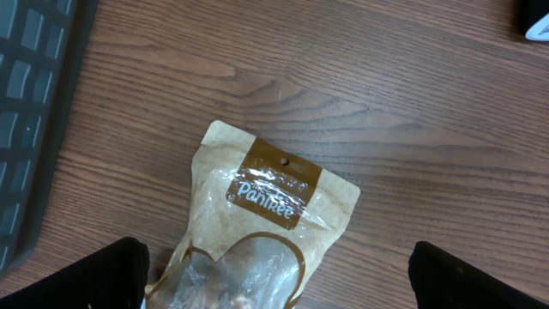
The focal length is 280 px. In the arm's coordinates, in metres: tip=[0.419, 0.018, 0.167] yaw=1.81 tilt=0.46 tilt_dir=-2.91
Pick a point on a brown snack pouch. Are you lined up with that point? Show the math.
Brown snack pouch: at (273, 204)
Where the gripper would land: (273, 194)
Offset right in the image: about 0.000 m
Offset up in the image: about -0.009 m
Image right, in the arm's axes = (cos(yaw), sin(yaw)) = (cos(1.81), sin(1.81)) = (-0.237, 0.972)
Image up, in the arm's axes = (-sin(yaw), cos(yaw)) = (-0.972, -0.237)
Move = offset right * image right + offset up * image up = 0.000 * (-0.237, 0.972) + (-0.009) * (-0.972, -0.237) = (0.009, 0.002) m
Goal = tip + move = (0.419, 0.018) + (0.009, 0.002) = (0.428, 0.020) m
Distance to move = sqrt(0.009^2 + 0.002^2) = 0.009 m
Lined up (within 0.02 m)? 0.009 < 0.02, so yes
